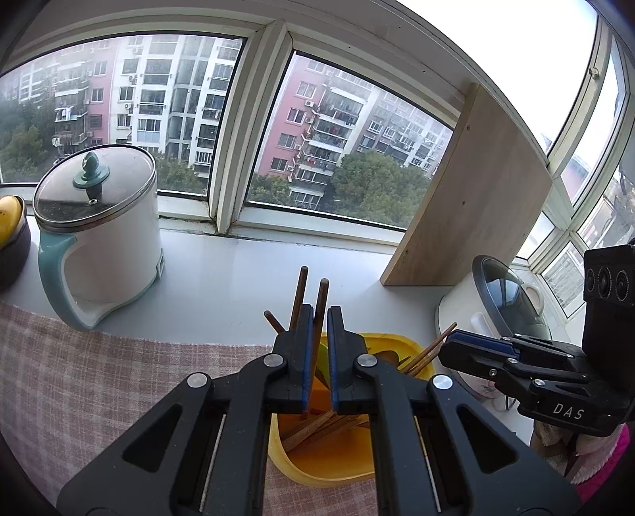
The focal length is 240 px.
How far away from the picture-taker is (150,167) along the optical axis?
220 millimetres

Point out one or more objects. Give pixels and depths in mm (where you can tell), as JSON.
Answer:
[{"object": "rice cooker", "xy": [492, 301], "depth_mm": 296}, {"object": "wooden board", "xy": [472, 195], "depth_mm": 390}, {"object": "brown chopstick", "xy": [320, 301]}, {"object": "pink checked cloth", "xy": [99, 376]}, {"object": "white electric pot", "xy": [99, 234]}, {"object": "yellow bowl", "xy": [337, 458], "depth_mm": 190}]

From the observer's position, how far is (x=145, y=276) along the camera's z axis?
0.249 metres

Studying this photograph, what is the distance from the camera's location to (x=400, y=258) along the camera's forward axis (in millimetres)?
431

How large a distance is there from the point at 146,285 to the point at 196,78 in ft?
0.987

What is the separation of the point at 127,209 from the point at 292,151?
0.285 metres

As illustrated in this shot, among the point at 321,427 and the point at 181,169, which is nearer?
the point at 321,427

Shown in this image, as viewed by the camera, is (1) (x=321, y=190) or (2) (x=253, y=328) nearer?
(2) (x=253, y=328)

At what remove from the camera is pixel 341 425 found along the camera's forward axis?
187mm

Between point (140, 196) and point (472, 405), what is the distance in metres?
0.282

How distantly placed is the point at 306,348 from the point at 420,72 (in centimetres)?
36.9

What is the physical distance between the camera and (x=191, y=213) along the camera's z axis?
1.257 feet

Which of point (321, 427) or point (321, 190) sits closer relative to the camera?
point (321, 427)

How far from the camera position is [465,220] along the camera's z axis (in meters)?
0.427

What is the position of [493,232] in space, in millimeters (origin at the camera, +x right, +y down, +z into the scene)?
(427, -46, 488)

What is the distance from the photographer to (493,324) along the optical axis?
273 millimetres

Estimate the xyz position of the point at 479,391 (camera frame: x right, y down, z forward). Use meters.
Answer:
(0.276, 0.243, 0.301)

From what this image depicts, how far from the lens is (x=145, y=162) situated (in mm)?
223
